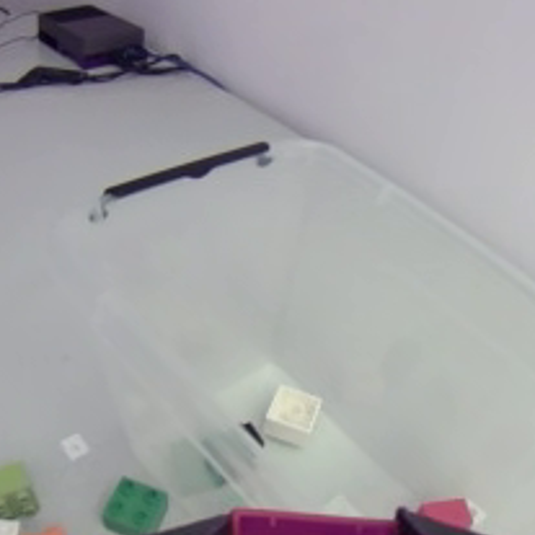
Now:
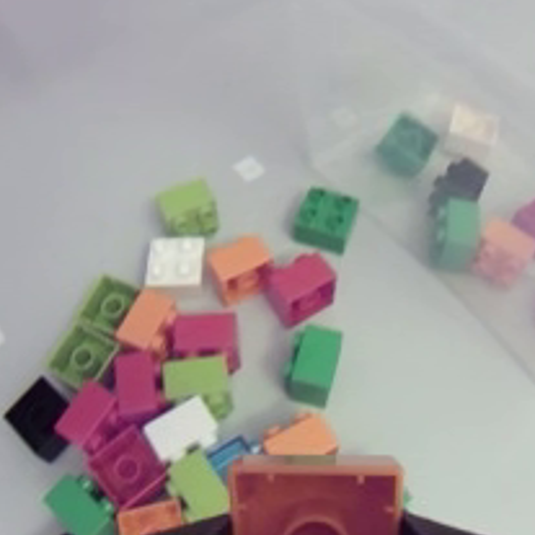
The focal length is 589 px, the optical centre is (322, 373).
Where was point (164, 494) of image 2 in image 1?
out of view
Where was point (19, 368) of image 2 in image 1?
out of view
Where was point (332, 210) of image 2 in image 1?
[137, 504]
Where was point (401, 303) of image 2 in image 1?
out of view
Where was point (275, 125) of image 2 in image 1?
[104, 402]
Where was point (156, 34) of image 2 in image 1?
[16, 284]
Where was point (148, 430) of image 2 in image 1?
out of view
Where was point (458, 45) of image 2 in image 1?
[188, 406]
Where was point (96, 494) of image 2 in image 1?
out of view
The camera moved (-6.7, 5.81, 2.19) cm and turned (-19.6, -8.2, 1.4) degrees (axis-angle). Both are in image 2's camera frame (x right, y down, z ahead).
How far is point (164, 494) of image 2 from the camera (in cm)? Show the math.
In image 1: out of view, so can't triangulate
Depth by eye ≈ 27.8 cm
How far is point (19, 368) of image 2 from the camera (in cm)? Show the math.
In image 1: out of view, so can't triangulate
Depth by eye ≈ 31.1 cm
